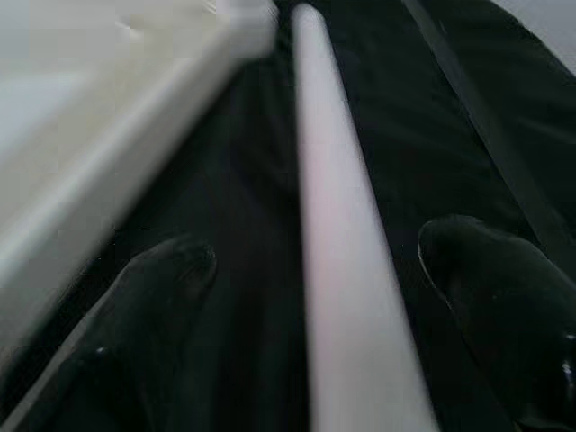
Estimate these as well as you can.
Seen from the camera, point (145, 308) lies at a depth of 0.066 m.
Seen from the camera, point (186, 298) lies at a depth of 0.074 m.
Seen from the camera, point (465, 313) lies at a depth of 0.077 m.
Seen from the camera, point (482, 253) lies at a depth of 0.076 m.
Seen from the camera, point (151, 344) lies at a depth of 0.064 m.
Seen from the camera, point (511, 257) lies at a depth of 0.073 m.
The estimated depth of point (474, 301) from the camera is 0.074 m.
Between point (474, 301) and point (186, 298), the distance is 0.059 m.
